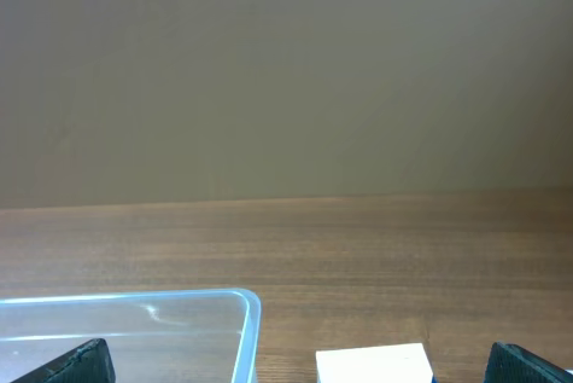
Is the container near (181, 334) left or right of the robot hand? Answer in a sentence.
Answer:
Relative to the end effector, the container falls on the left.
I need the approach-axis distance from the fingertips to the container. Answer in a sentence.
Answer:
The forward distance from the fingertips along the approach axis to the container is 14.7 centimeters.
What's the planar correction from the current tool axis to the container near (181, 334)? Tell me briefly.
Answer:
Move 9.3 centimeters to the left and 12.2 centimeters down.
